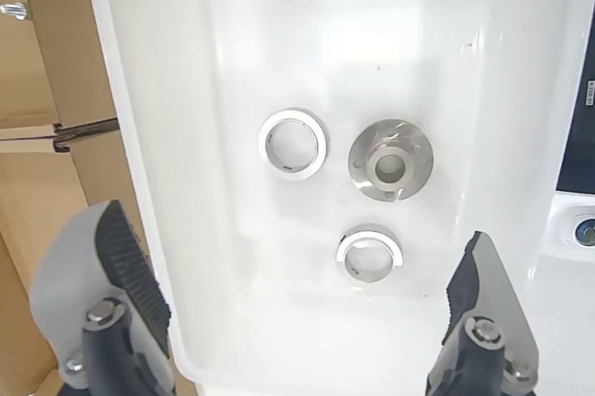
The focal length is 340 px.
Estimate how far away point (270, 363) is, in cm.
34.0
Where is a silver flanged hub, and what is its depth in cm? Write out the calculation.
Position in the image: (391, 157)
Edges: (352, 179), (428, 141)
Apparent size = sqrt((428 - 352)^2 + (179 - 141)^2) = 85 px
Physical size ≈ 5.5 cm
Depth = focal length * physical size / apparent size = 340 * 5.5 / 85 = 22.0 cm
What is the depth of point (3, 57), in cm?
27.3
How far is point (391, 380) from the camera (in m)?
0.314
